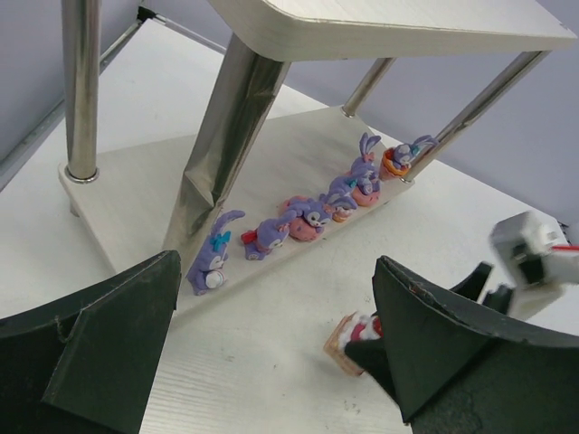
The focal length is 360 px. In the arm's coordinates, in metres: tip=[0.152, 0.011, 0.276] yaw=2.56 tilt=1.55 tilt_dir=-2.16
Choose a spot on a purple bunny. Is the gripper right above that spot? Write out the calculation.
Purple bunny: pixel (205, 276)
Going straight down, the gripper lands at: (167, 391)
Offset right in the image ≈ 0.001 m
Offset up in the image ≈ 0.080 m
Image right, in the arm's axes = (cos(yaw), sin(yaw)) = (cos(2.56), sin(2.56)) = (-0.836, 0.549)
Image up, in the arm's axes = (-sin(yaw), cos(yaw)) = (-0.549, -0.836)
Move = offset right × image right + offset up × image up = 0.001 × (-0.836, 0.549) + 0.080 × (-0.549, -0.836) = (-0.045, -0.066) m
Target = tip + move = (0.152, 0.011) + (-0.045, -0.066) = (0.107, -0.055) m
Length of the move = √((-0.045)² + (-0.066)²) = 0.080 m
Lined up (within 0.02 m)? 0.080 ≥ 0.02, so no
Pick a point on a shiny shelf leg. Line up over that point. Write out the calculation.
Shiny shelf leg: pixel (250, 79)
Going straight down, the gripper lands at: (167, 391)
Offset right in the image ≈ -0.032 m (measured in the arm's xy plane; from this camera angle, the point appears right of the landing spot)
Offset up in the image ≈ 0.046 m
Image right, in the arm's axes = (cos(yaw), sin(yaw)) = (cos(2.56), sin(2.56)) = (-0.836, 0.549)
Image up, in the arm's axes = (-sin(yaw), cos(yaw)) = (-0.549, -0.836)
Move = offset right × image right + offset up × image up = -0.032 × (-0.836, 0.549) + 0.046 × (-0.549, -0.836) = (0.001, -0.056) m
Target = tip + move = (0.152, 0.011) + (0.001, -0.056) = (0.153, -0.045) m
Length of the move = √(0.001² + (-0.056)²) = 0.056 m
Already lined up (within 0.02 m)? 0.056 ≥ 0.02, so no
